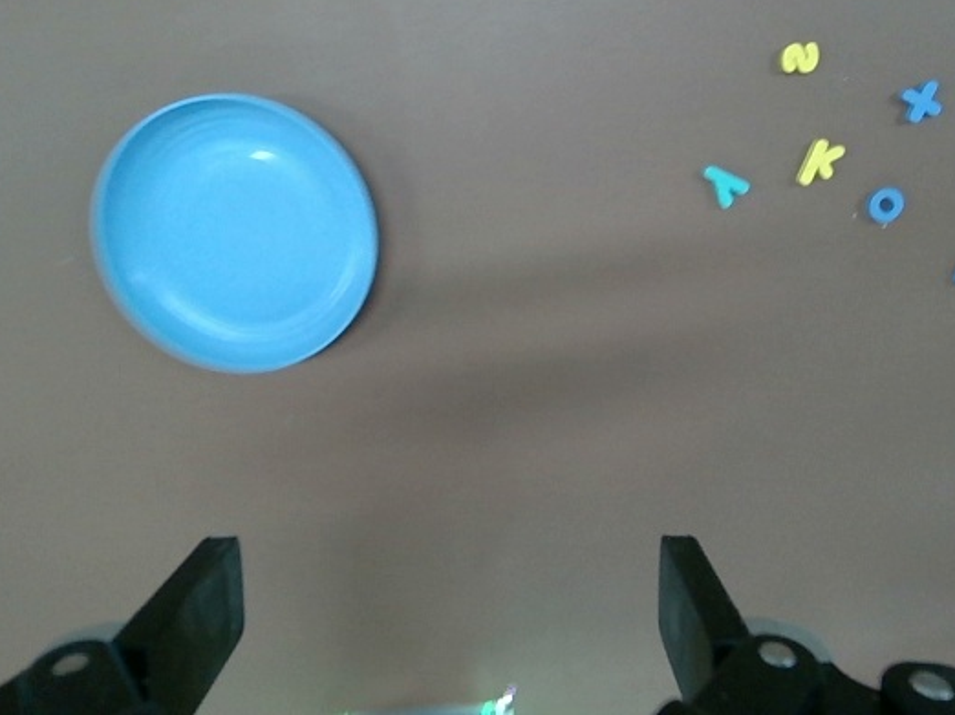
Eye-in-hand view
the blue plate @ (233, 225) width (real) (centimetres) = 20
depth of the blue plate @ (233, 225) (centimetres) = 51
